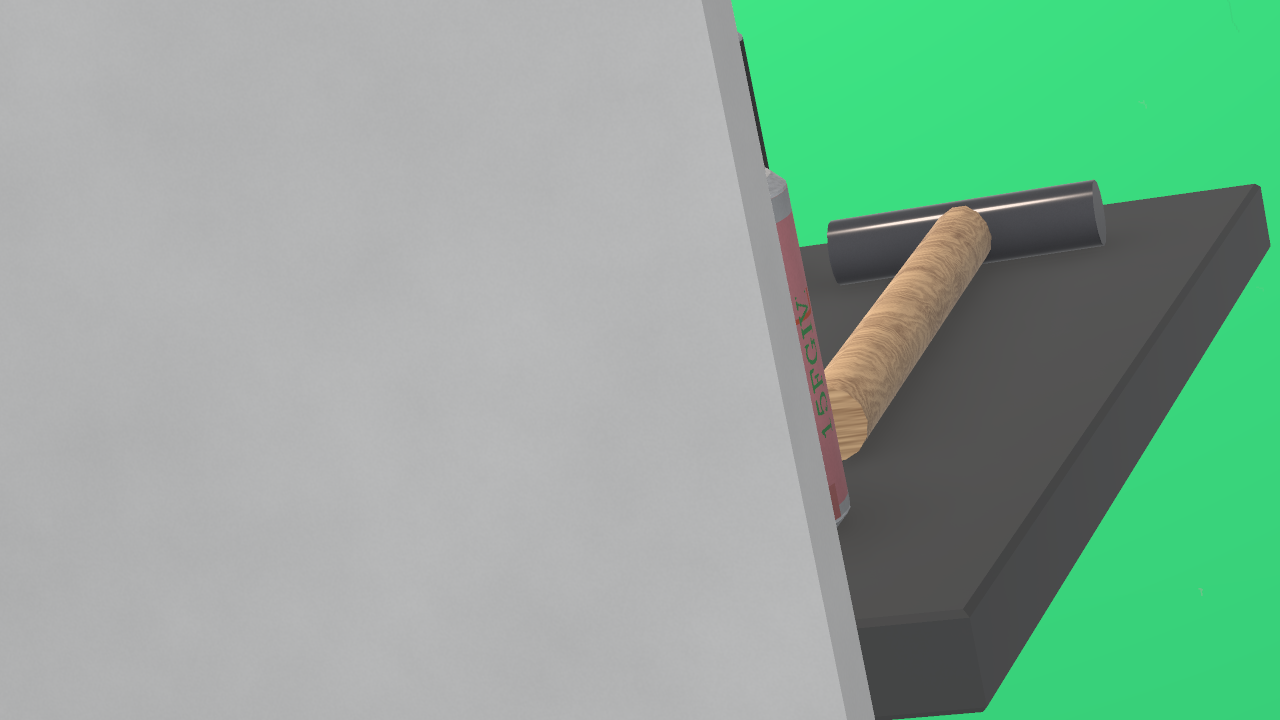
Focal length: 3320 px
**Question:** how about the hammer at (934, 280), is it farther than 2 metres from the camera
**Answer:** No.

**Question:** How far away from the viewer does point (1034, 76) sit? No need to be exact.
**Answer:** 1.8 metres.

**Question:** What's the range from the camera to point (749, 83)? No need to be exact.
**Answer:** 1.4 metres.

